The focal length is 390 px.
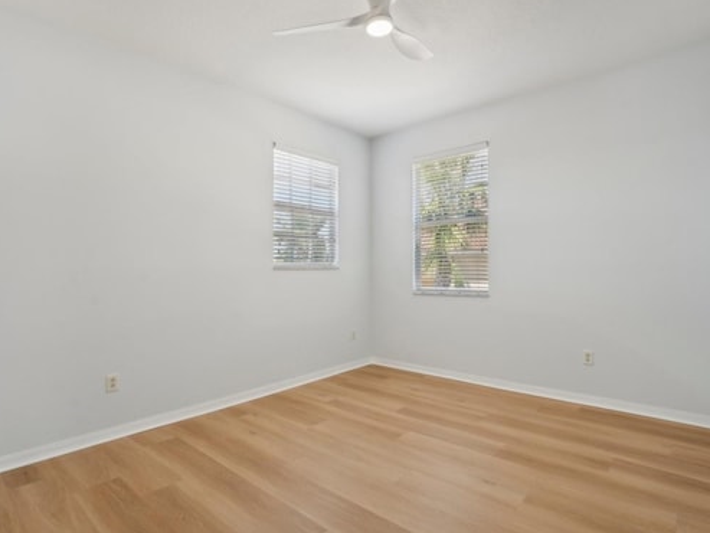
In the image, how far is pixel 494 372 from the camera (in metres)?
3.71

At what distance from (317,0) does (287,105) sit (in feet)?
5.33

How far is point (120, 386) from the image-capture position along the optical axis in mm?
2751

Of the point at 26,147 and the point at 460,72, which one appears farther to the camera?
the point at 460,72

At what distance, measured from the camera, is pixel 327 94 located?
141 inches

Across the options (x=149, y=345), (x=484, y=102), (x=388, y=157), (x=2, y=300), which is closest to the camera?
(x=2, y=300)

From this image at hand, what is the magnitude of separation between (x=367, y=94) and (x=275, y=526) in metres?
3.30

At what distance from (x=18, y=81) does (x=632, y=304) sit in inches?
174

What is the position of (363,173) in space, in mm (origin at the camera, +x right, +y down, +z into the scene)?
(108, -1122, 4717)

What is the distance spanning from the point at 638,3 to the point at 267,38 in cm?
232

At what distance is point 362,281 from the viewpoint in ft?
15.3

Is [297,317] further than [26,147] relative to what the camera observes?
Yes

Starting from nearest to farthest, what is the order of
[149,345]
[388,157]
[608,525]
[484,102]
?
[608,525] < [149,345] < [484,102] < [388,157]

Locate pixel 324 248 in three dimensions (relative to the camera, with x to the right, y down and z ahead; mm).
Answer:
(-326, -199, 4287)

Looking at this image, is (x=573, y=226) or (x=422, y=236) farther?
(x=422, y=236)

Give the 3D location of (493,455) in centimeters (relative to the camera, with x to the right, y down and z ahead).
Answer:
(83, 113, 231)

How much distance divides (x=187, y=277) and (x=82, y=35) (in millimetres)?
1748

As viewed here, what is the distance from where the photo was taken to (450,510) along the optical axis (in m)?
1.79

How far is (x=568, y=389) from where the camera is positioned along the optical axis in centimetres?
328

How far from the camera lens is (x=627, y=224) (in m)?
3.01

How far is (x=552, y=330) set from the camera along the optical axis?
11.1 ft

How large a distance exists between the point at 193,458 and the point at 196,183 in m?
2.02

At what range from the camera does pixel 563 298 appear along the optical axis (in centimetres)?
332
